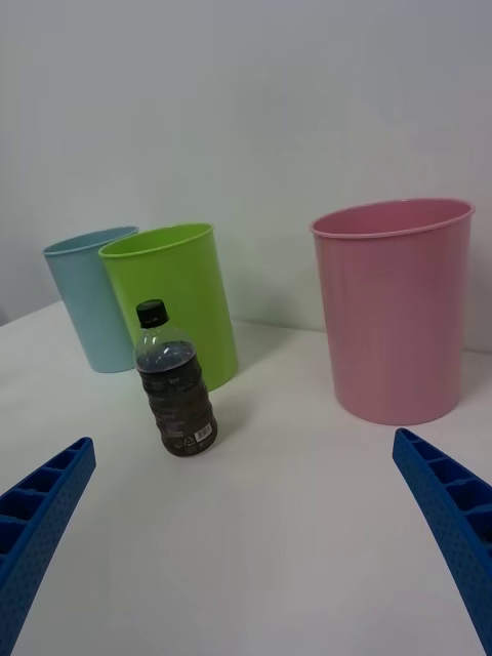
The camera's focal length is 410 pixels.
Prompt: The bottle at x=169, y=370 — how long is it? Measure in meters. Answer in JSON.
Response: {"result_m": 0.187}

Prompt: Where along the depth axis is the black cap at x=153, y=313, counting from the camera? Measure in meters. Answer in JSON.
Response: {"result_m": 0.414}

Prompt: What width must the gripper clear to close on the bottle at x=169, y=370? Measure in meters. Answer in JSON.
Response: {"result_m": 0.064}

